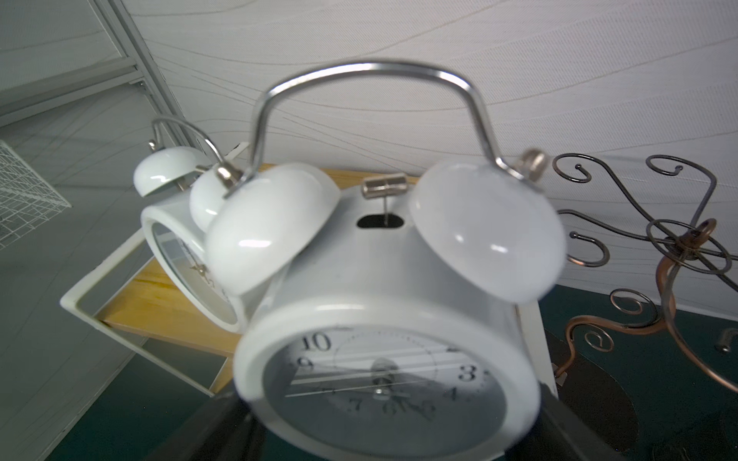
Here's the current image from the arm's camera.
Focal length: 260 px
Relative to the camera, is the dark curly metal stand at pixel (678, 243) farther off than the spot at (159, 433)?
no
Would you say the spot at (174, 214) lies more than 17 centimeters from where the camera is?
no
